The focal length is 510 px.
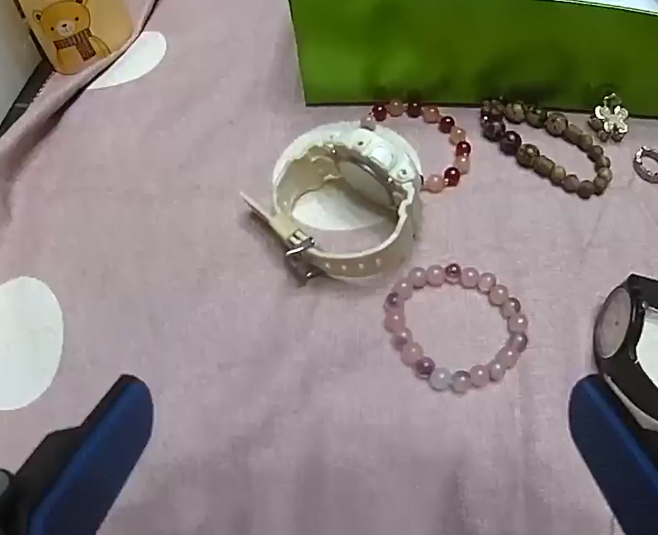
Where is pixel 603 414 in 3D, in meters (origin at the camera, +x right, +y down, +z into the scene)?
(0.058, 0.032, 0.094)

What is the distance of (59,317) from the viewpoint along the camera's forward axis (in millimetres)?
221

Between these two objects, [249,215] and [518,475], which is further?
[249,215]

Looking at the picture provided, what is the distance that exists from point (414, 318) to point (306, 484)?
81mm

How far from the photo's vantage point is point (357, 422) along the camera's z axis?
18.9 cm

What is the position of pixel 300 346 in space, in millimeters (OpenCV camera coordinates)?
(-12, 32, 206)

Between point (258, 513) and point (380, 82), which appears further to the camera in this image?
point (380, 82)

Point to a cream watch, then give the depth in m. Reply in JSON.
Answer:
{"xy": [343, 197], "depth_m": 0.241}

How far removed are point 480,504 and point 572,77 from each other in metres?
0.215

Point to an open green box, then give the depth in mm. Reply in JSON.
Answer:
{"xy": [524, 57], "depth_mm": 228}

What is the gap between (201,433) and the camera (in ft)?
0.626

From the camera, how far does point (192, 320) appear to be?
0.215 meters

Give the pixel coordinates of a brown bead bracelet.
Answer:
(549, 148)

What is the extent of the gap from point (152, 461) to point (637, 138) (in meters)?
0.297

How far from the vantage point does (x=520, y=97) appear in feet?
0.828

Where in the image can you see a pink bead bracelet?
(458,329)

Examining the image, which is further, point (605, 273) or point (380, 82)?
point (380, 82)

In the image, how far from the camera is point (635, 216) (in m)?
0.222

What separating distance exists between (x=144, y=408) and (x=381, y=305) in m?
0.123

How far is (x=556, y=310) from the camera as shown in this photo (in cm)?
20.3

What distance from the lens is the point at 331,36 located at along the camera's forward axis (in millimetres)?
231

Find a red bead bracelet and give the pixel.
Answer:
(442,148)
